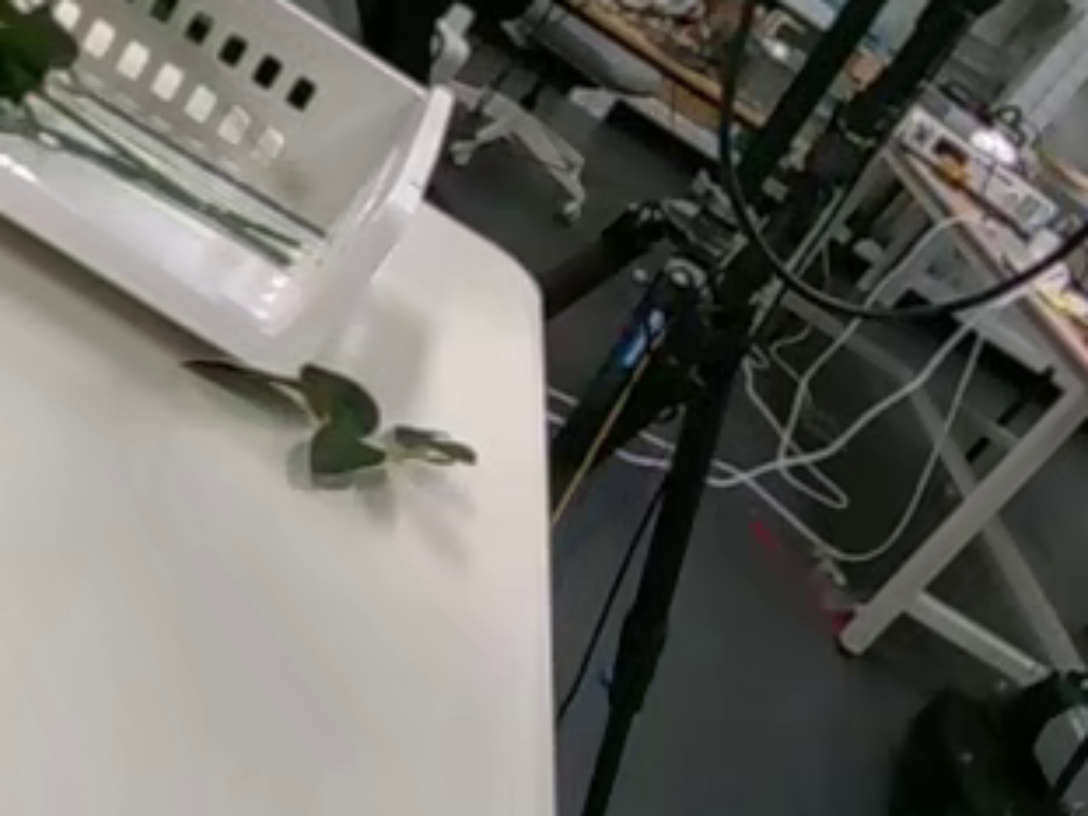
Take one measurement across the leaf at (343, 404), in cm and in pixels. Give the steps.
Actual size ≈ 4.4 cm
Edges: (301, 383), (379, 422)
Size in the image = √((379 - 301)² + (422 - 383)²) = 87 px
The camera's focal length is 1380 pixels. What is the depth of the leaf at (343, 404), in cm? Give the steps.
Distance from the camera = focal length · actual size / size in the image = 1380 · 4.4 / 87 = 69.8 cm
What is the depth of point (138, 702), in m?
0.457
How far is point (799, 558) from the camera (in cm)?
302.3
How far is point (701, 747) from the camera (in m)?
2.184
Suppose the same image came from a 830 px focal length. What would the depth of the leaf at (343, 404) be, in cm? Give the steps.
Distance from the camera = focal length · actual size / size in the image = 830 · 4.4 / 87 = 42.0 cm
